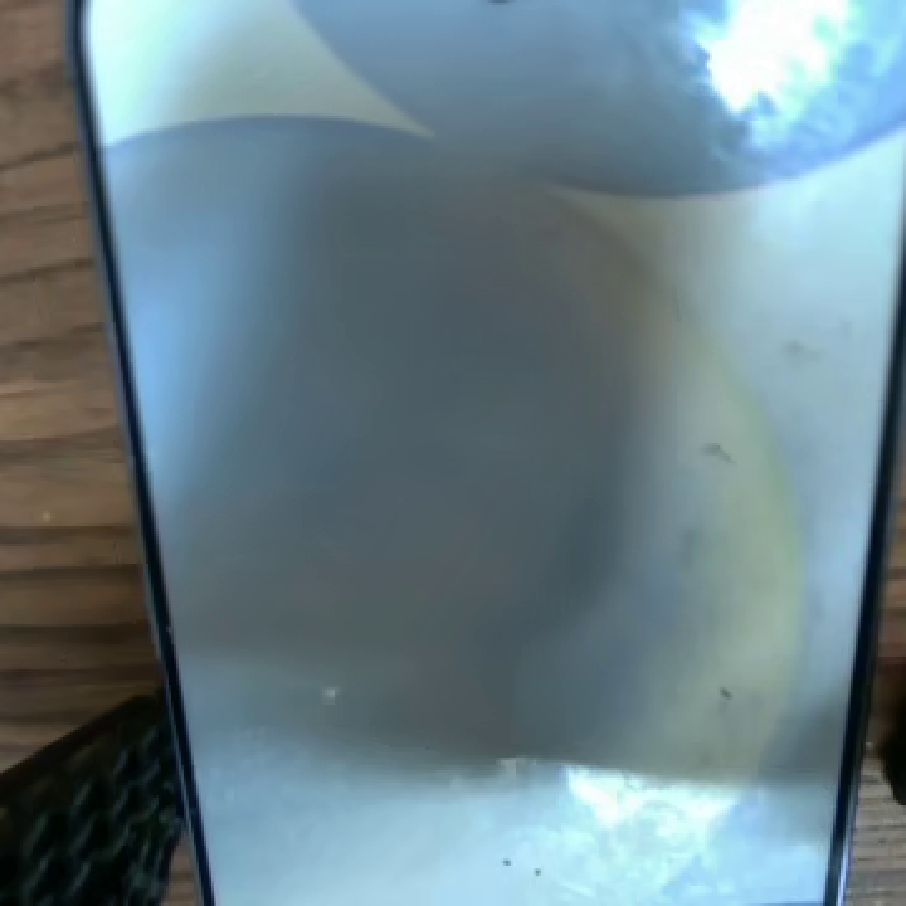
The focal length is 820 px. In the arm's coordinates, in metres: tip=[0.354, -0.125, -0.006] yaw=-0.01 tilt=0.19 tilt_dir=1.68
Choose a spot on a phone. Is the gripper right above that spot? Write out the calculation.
Phone: at (512, 235)
Spot straight below the gripper: (509, 743)
Gap right in the picture ~ -0.001 m
Gap up in the picture ~ 0.057 m
Picture right, in the arm's axes = (cos(yaw), sin(yaw)) = (cos(-0.01), sin(-0.01)) = (1.000, -0.010)
Picture up, in the arm's axes = (-sin(yaw), cos(yaw)) = (0.010, 1.000)
Move = gap right * picture right + gap up * picture up = -0.001 * (1.000, -0.010) + 0.057 * (0.010, 1.000) = (0.000, 0.057) m
Goal = tip + move = (0.354, -0.125) + (0.000, 0.057) = (0.354, -0.068) m
Length of the move = sqrt(0.000**2 + 0.057**2) = 0.057 m
Lined up (within 0.02 m)? 0.057 >= 0.02, so no
